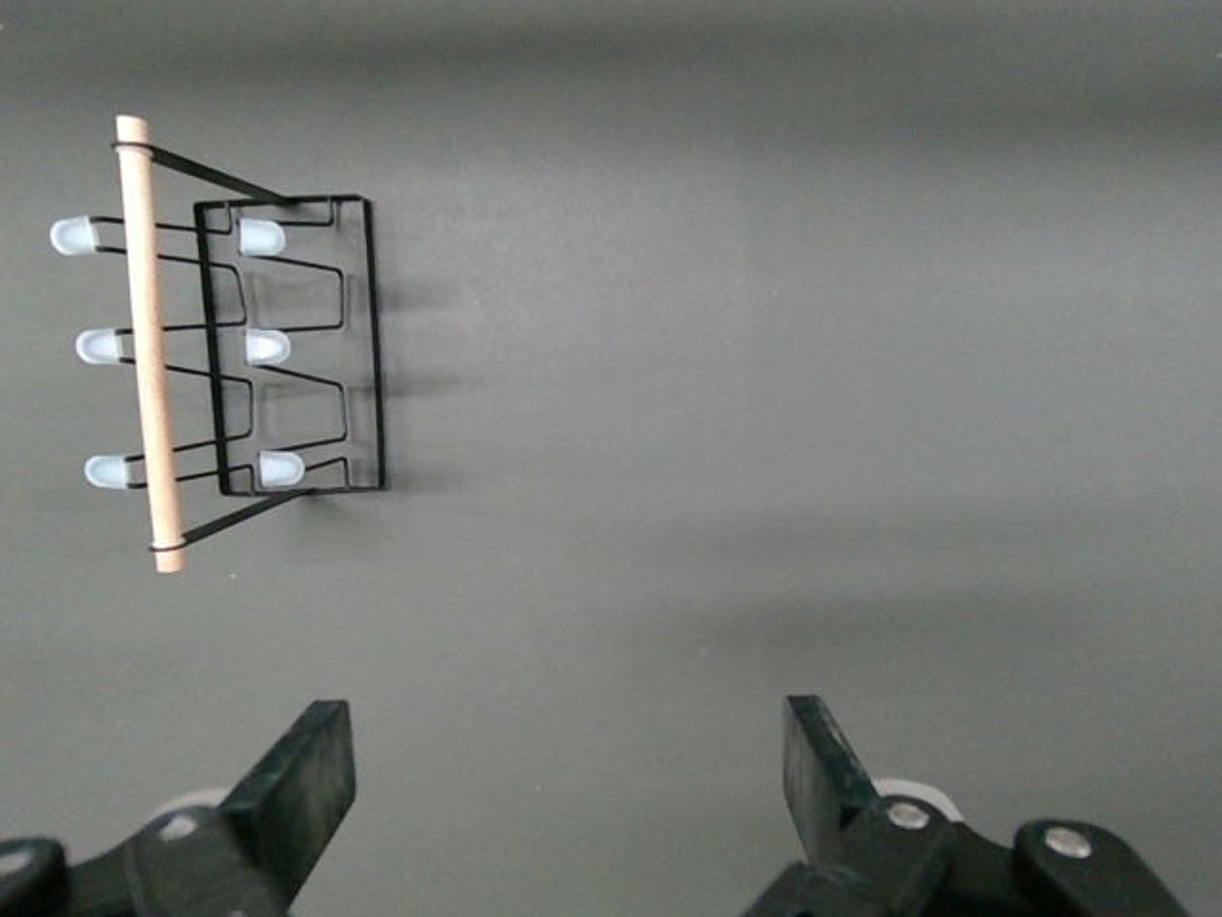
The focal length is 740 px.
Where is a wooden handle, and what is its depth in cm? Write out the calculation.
Position in the image: (128, 128)
Endpoints: (130, 118), (169, 571)
Apparent span = sqrt((169 - 130)^2 + (571 - 118)^2) = 455 px
Physical span ≈ 25.0 cm
Depth = focal length * physical span / apparent span = 740 * 25.0 / 455 = 40.7 cm
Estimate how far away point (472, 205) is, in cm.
55.9
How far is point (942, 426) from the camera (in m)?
0.572
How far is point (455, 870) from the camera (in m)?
0.642
